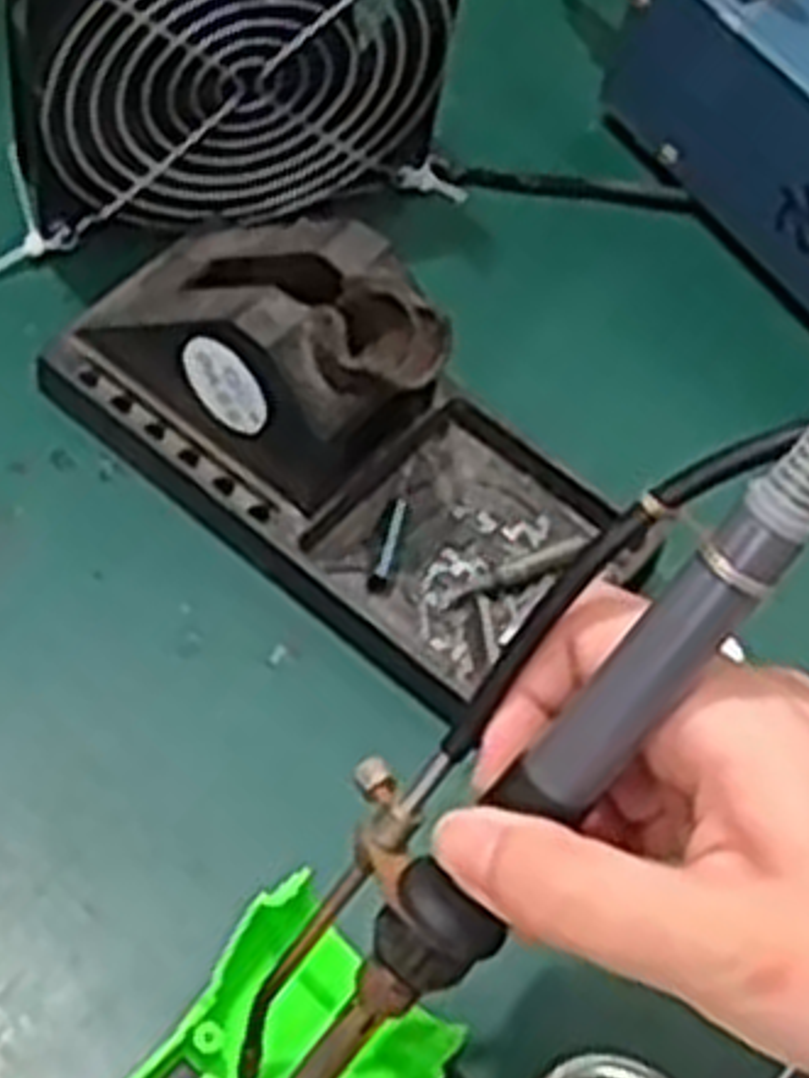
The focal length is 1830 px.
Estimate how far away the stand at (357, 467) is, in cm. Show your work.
Edges: (145, 263), (545, 587)
Physical span ≈ 13.1 cm
Span in the image = √((545 - 145)² + (587 - 263)²) = 515 px
Depth = focal length · physical span / span in the image = 1830 · 13.1 / 515 = 46.5 cm
